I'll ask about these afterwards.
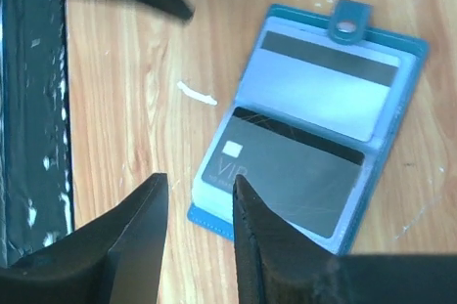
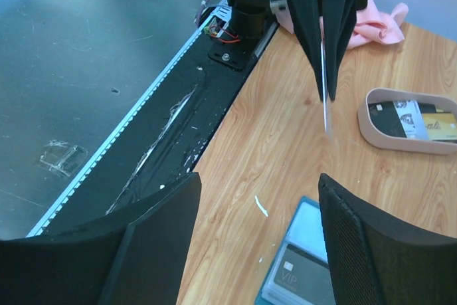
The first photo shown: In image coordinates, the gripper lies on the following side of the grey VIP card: left.
